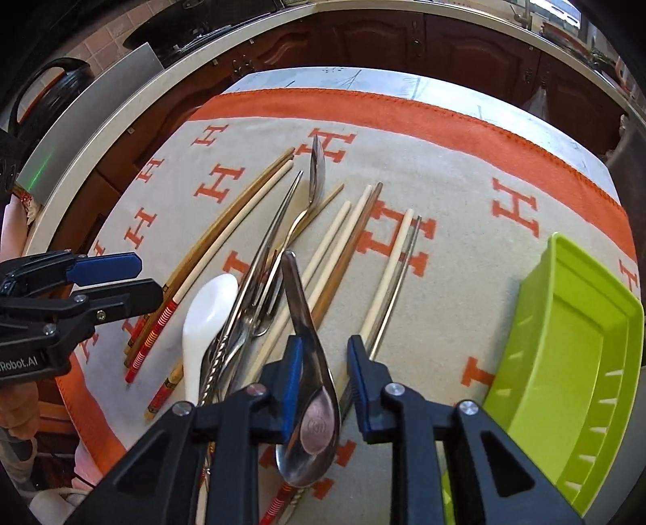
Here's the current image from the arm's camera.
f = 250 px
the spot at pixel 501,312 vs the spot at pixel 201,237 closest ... The spot at pixel 501,312
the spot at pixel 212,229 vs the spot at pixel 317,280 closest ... The spot at pixel 317,280
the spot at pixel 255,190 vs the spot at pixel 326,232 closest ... The spot at pixel 326,232
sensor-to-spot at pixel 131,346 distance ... 6 in
